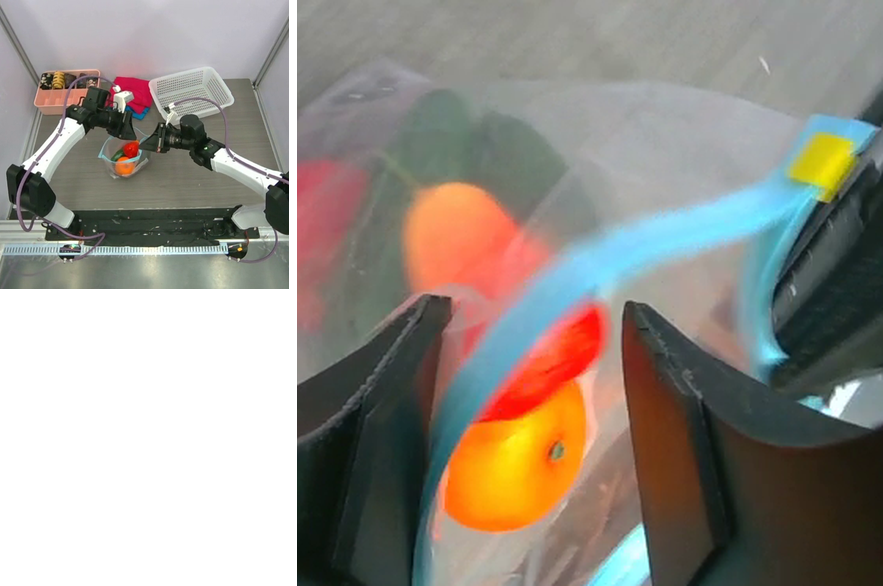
Q1. The zipper at 674,240 — how far ahead of the fingertips along the approach axis (centimetres)?
A1. 1 cm

Q2. gripper to the zipper at 674,240: go left or go right?
A: right
B: left
A2. A

